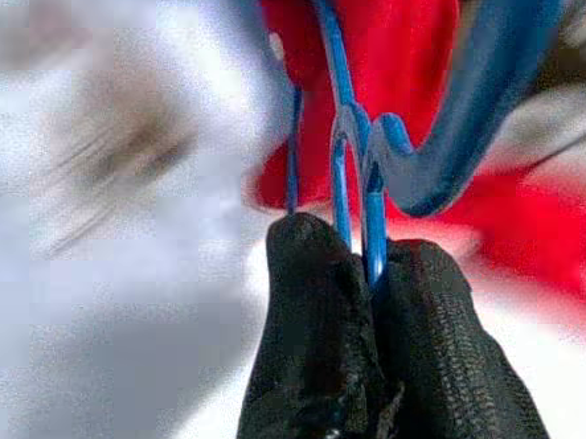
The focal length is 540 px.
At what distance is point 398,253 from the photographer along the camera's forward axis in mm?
80

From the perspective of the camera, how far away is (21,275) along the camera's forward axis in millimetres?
208

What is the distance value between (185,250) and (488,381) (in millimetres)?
205

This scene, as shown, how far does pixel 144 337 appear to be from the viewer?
8.41 inches

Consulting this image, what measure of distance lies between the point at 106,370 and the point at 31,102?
0.11m

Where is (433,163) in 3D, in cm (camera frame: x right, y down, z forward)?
(1.5, -0.6, 5.8)

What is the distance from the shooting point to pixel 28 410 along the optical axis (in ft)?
0.58

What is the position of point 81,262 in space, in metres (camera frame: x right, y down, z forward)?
(-0.086, 0.017, 0.223)

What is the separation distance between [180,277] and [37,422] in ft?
0.27

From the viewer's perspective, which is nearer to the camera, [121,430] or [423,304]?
[423,304]

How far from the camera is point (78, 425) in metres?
0.18

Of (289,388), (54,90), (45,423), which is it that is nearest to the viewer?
(289,388)

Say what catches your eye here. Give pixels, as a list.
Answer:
- hanger (357, 152)

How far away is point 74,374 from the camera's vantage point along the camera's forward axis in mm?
193

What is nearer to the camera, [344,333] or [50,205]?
[344,333]

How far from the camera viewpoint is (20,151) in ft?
0.74

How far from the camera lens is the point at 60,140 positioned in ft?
0.79
